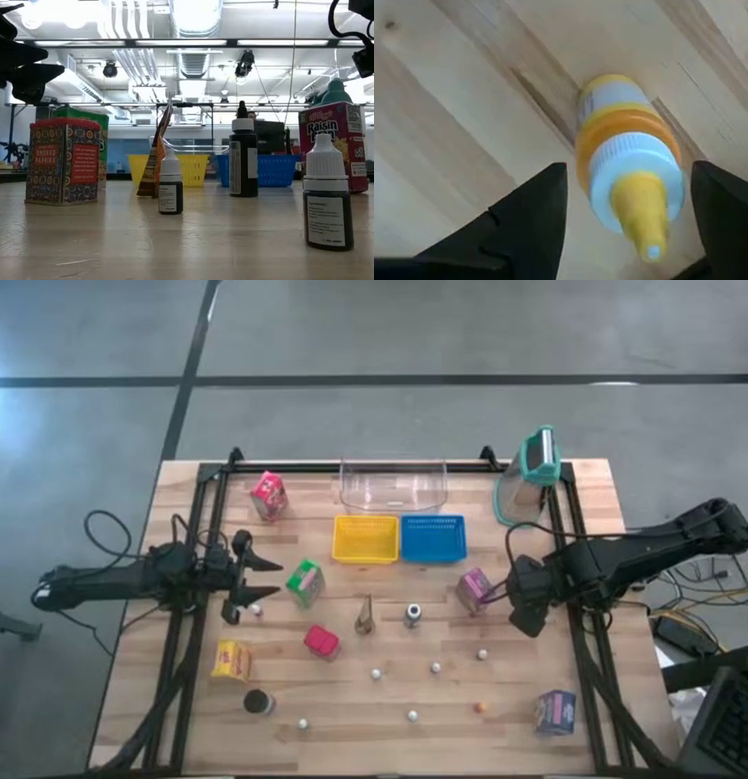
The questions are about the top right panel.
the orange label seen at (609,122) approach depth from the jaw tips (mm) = 17
